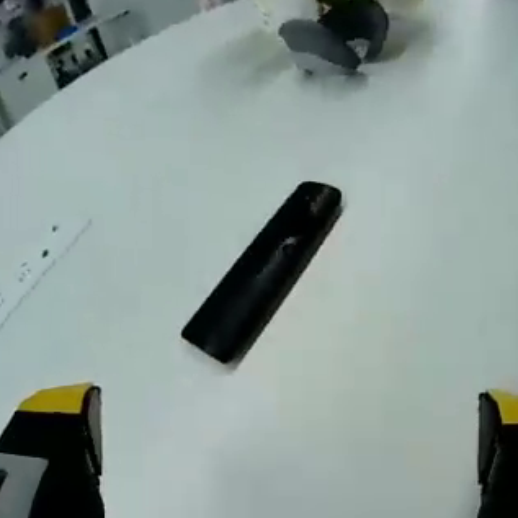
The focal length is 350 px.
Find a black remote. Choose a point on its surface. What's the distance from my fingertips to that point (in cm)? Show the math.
Where the fingertips would meet: at (288, 355), depth ~ 12.4 cm
Black remote: at (231, 319), depth ~ 19.9 cm
Ahead = object depth - fingertip depth = 19.9 - 12.4 = 7.5 cm
Right of the fingertips ~ -3.6 cm
Down from the fingertips ~ 0.8 cm
Distance = sqrt(ahead**2 + right**2 + down**2) = sqrt(7.5**2 + (-3.6)**2 + 0.8**2) = 8.4 cm
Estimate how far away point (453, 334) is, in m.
0.178
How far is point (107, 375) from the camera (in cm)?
18.8
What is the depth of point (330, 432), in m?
0.154
